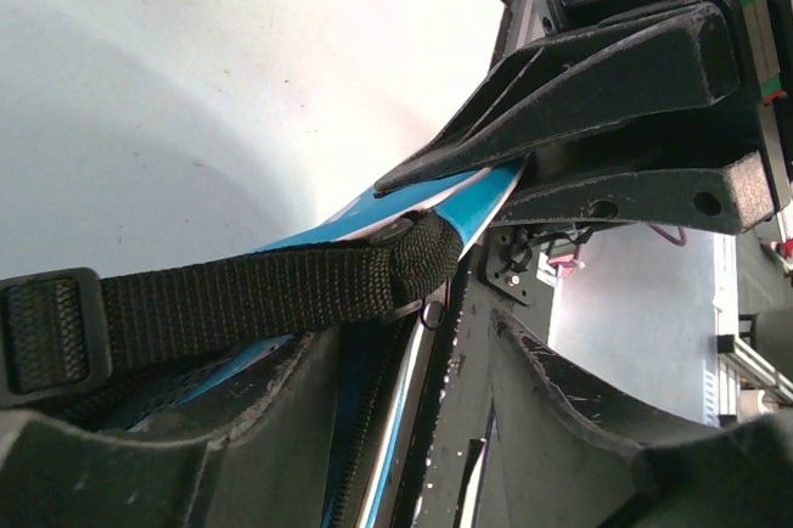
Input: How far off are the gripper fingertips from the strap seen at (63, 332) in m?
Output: 0.083 meters.
